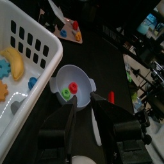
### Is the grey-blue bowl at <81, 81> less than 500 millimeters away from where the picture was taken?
Yes

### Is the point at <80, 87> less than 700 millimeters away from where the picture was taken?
Yes

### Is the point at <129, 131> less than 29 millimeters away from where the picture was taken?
No

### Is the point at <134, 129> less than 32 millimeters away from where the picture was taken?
No

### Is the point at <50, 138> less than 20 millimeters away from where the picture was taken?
No

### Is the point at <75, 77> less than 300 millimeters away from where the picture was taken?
No

